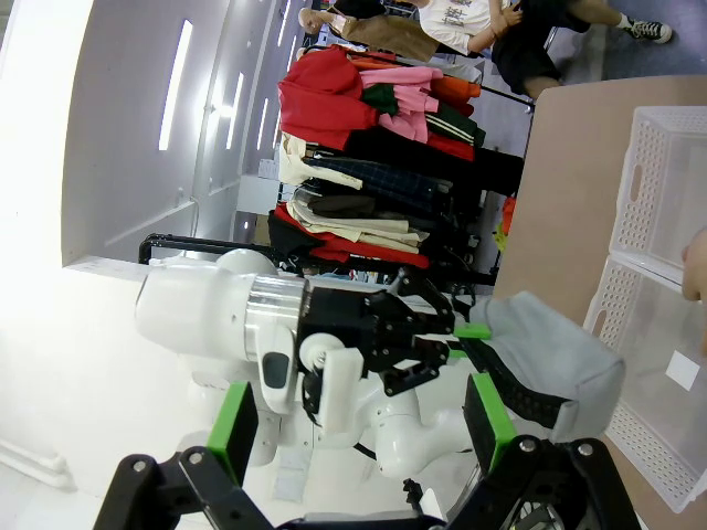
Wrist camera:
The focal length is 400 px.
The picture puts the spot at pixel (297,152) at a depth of 1.80 metres.
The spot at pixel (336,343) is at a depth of 0.33 metres.
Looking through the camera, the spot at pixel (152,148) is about 2.60 metres away.
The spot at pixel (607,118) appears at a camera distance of 0.57 metres.
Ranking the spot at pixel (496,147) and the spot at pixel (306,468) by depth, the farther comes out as the spot at pixel (496,147).
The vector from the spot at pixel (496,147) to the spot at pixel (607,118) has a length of 2.20 metres.
